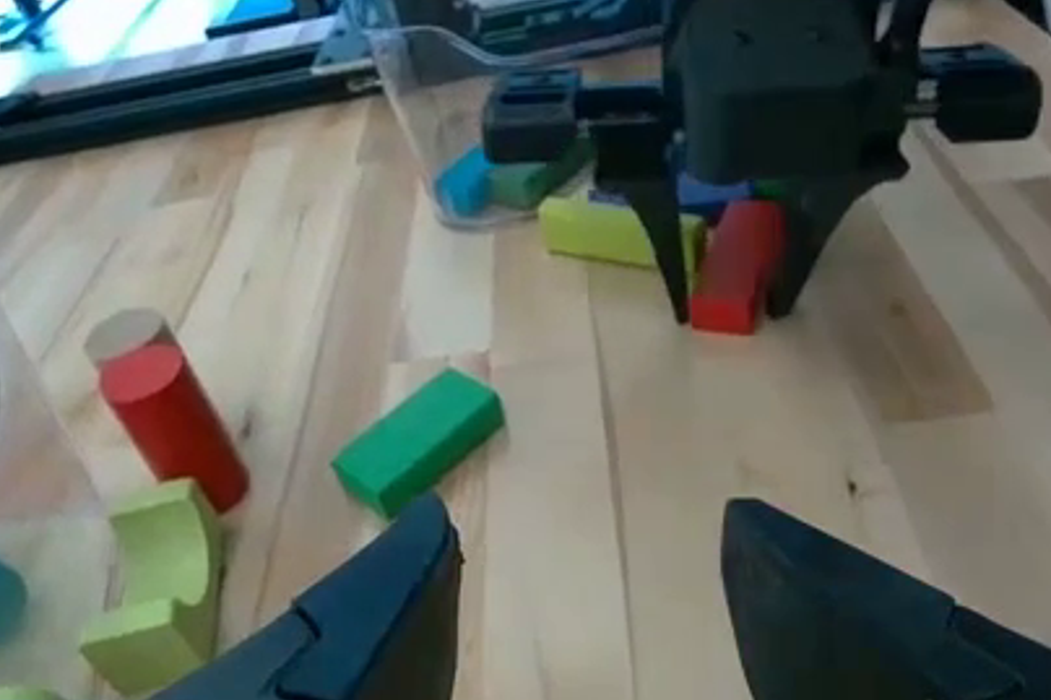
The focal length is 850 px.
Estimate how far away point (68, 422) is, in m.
0.375
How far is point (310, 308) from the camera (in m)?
0.403
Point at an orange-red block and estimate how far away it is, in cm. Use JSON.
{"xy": [745, 248], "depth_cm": 34.7}
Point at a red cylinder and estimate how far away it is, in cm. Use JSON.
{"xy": [149, 386], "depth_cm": 28.1}
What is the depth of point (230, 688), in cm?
6.0
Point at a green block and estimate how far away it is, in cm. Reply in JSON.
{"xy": [443, 422], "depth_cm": 30.8}
